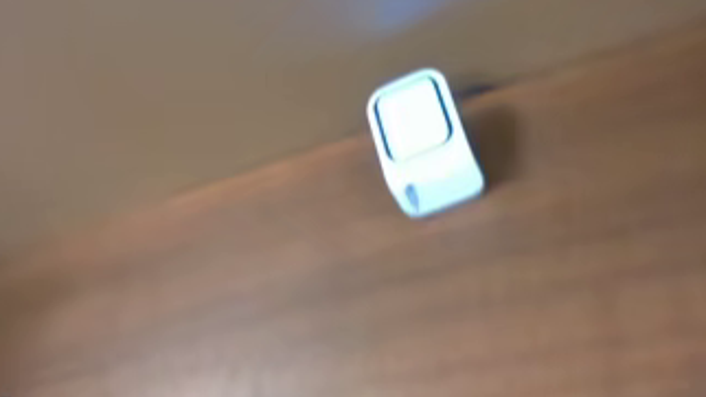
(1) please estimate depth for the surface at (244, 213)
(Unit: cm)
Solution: 88.1 cm, roughly.
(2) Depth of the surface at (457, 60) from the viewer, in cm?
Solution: 78.2 cm or so.
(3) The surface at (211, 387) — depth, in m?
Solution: I'd say 0.737 m.
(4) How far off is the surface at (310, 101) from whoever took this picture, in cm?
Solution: Close to 83.7 cm.
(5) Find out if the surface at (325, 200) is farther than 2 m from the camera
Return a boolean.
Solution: False
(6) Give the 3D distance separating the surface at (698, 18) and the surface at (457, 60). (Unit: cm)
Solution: Just about 25.2 cm.
